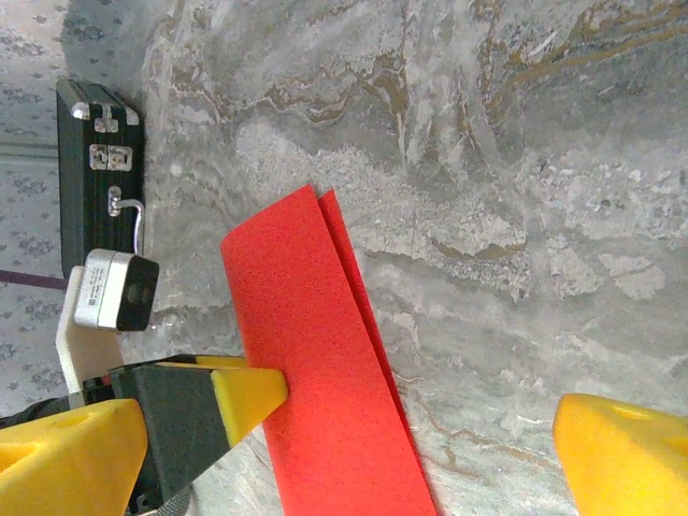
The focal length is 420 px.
**Question:** How far forward until the jaws are level with the red paper at [340, 443]?
**Answer:** That'd be 3.1 inches.

**Question:** Is the arm lined up on the red paper at [340, 443], give or take 2 inches? Reply YES or NO.
**Answer:** NO

